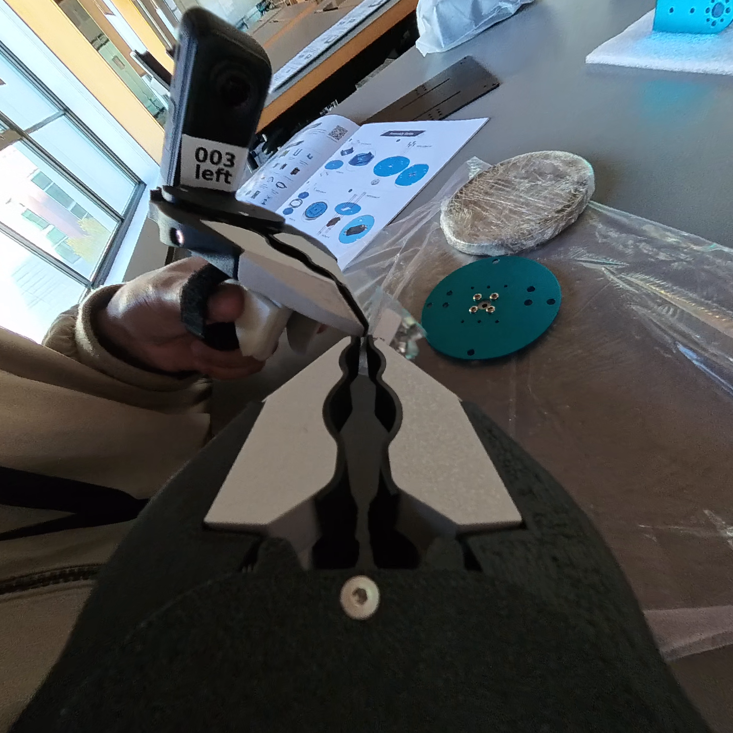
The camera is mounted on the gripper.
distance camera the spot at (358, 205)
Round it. The spot at (358, 205) has a depth from the camera of 14 inches.
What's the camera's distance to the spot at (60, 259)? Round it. The range from the camera to the spot at (60, 259) is 91 inches.
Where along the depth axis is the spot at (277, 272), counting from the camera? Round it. The depth at the spot at (277, 272) is 6 inches.
